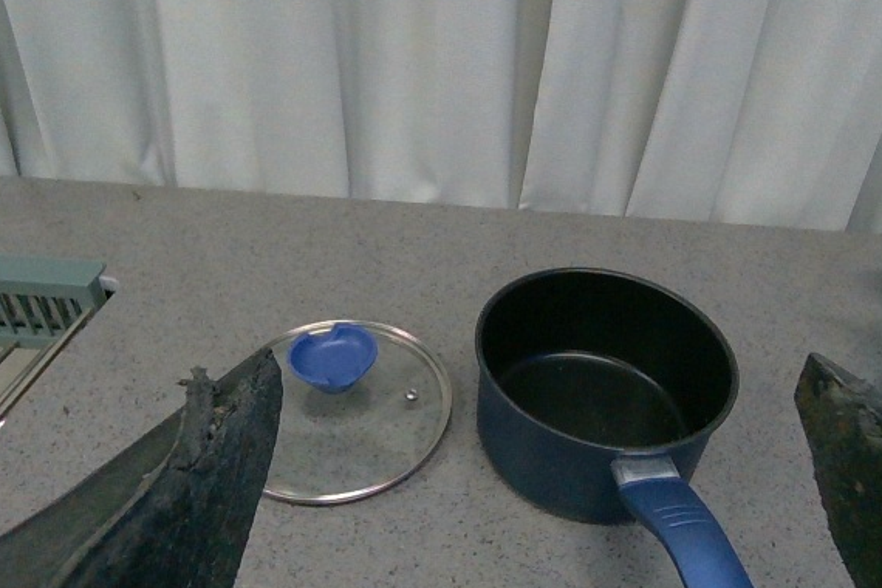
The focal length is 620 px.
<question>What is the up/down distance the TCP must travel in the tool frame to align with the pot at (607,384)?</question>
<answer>down by 258 mm</answer>
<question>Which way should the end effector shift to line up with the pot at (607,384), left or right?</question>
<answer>right</answer>
